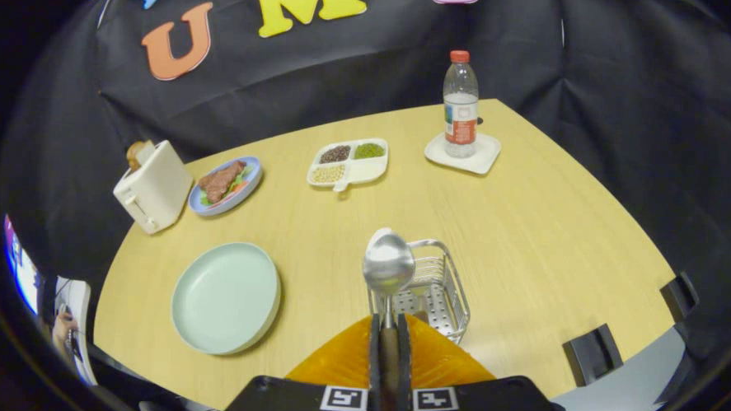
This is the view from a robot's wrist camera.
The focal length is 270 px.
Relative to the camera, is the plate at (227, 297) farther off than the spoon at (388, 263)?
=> yes
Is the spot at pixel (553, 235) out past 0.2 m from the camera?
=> yes
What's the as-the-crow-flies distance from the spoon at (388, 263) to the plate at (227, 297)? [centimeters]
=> 30.0 cm
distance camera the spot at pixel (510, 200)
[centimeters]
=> 36.9 cm
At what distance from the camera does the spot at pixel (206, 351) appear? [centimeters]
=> 23.7 cm
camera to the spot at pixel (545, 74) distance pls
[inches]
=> 26.3 in
